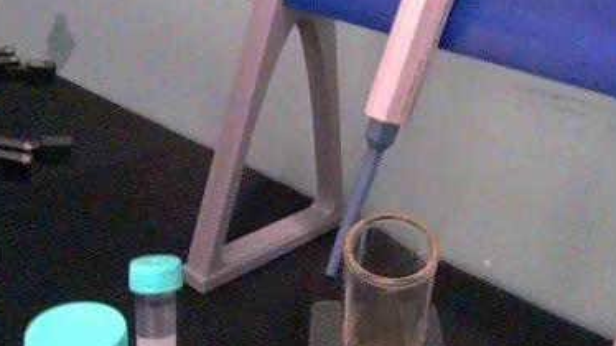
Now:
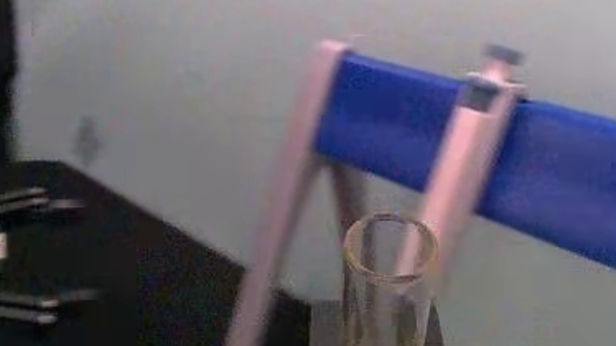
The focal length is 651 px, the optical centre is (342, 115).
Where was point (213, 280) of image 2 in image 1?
[188, 164]
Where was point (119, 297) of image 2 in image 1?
[95, 177]
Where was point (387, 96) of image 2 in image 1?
out of view
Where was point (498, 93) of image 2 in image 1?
out of view
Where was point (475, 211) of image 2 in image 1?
[439, 45]
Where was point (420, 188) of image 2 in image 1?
[387, 30]
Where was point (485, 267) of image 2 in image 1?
[451, 131]
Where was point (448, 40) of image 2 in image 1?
out of view
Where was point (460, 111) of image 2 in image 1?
out of view
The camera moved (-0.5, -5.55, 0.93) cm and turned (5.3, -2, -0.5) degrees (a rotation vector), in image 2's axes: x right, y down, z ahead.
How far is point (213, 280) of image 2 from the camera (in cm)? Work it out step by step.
Same point in image 1: (188, 164)
Lens distortion: small
With the camera's turn undone = (188, 164) rotated by (-5.3, 2, 0.5) degrees = (210, 223)
Parallax in y = 223 - 280 = -57 px
Pixels from centre = 223 - 115 = 108 px
Depth = (focal length × move down - pixels from centre × move ahead) / parallax = (651 × (-5.55) - 108 × 0.93) / (-57) = (-3613.05 - 100.44) / (-57) = -3713.49 / (-57) = 65.1 cm
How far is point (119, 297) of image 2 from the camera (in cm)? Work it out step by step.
Same point in image 1: (95, 177)
Lens distortion: small
With the camera's turn undone = (95, 177) rotated by (-5.3, 2, 0.5) degrees = (117, 235)
Parallax in y = 235 - 297 = -62 px
Pixels from centre = 235 - 115 = 120 px
Depth = (focal length × move down - pixels from centre × move ahead) / parallax = (651 × (-5.55) - 120 × 0.93) / (-62) = (-3613.05 - 111.6) / (-62) = -3724.65 / (-62) = 60.1 cm
